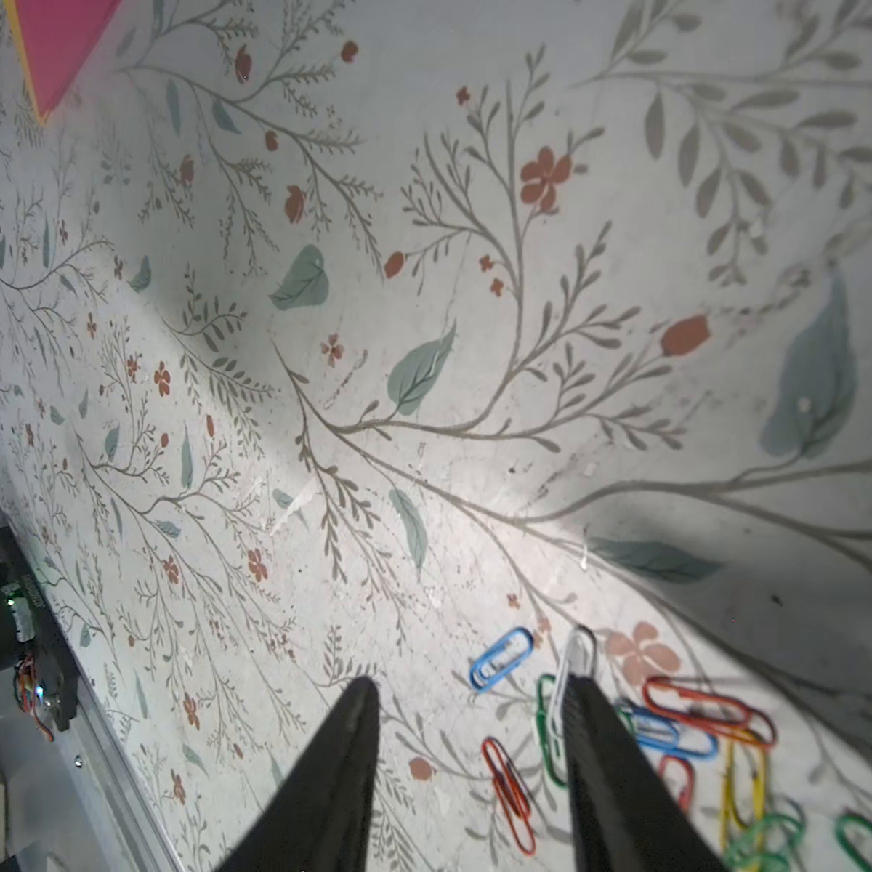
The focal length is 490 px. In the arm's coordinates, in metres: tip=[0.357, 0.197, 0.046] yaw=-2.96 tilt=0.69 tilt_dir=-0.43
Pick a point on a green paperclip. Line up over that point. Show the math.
Green paperclip: at (849, 819)
Spot straight below the gripper: (559, 629)
Gap right in the image ≈ 0.060 m
Gap up in the image ≈ -0.018 m
Image right, in the arm's axes = (cos(yaw), sin(yaw)) = (cos(-2.96), sin(-2.96)) = (-0.984, -0.181)
Image up, in the arm's axes = (-sin(yaw), cos(yaw)) = (0.181, -0.984)
Move = gap right * image right + gap up * image up = 0.060 * (-0.984, -0.181) + (-0.018) * (0.181, -0.984) = (-0.062, 0.007) m
Goal = tip + move = (0.357, 0.197) + (-0.062, 0.007) = (0.295, 0.204) m
Distance to move = sqrt((-0.062)^2 + 0.007^2) = 0.062 m
Already lined up (within 0.02 m)? 0.062 >= 0.02, so no
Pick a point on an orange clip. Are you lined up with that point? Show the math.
Orange clip: at (509, 788)
Spot straight below the gripper: (559, 629)
Gap right in the image ≈ -0.016 m
Gap up in the image ≈ -0.050 m
Image right, in the arm's axes = (cos(yaw), sin(yaw)) = (cos(-2.96), sin(-2.96)) = (-0.984, -0.181)
Image up, in the arm's axes = (-sin(yaw), cos(yaw)) = (0.181, -0.984)
Move = gap right * image right + gap up * image up = -0.016 * (-0.984, -0.181) + (-0.050) * (0.181, -0.984) = (0.007, 0.052) m
Goal = tip + move = (0.357, 0.197) + (0.007, 0.052) = (0.364, 0.249) m
Distance to move = sqrt(0.007^2 + 0.052^2) = 0.052 m
Lined up (within 0.02 m)? 0.052 >= 0.02, so no
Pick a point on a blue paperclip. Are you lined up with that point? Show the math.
Blue paperclip: at (480, 676)
Spot straight below the gripper: (559, 629)
Gap right in the image ≈ -0.025 m
Gap up in the image ≈ -0.022 m
Image right, in the arm's axes = (cos(yaw), sin(yaw)) = (cos(-2.96), sin(-2.96)) = (-0.984, -0.181)
Image up, in the arm's axes = (-sin(yaw), cos(yaw)) = (0.181, -0.984)
Move = gap right * image right + gap up * image up = -0.025 * (-0.984, -0.181) + (-0.022) * (0.181, -0.984) = (0.021, 0.026) m
Goal = tip + move = (0.357, 0.197) + (0.021, 0.026) = (0.378, 0.223) m
Distance to move = sqrt(0.021^2 + 0.026^2) = 0.033 m
Lined up (within 0.02 m)? 0.033 >= 0.02, so no
